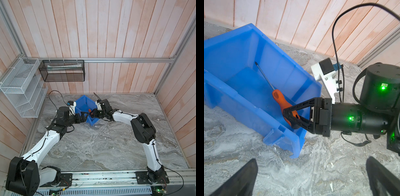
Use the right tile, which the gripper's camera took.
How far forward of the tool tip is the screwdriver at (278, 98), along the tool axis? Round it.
17 cm more.
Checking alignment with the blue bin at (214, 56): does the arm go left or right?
I'm going with left.
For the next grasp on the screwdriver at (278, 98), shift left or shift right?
For the screwdriver at (278, 98), it's left.
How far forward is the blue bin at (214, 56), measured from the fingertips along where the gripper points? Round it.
14 cm in the pointing direction.
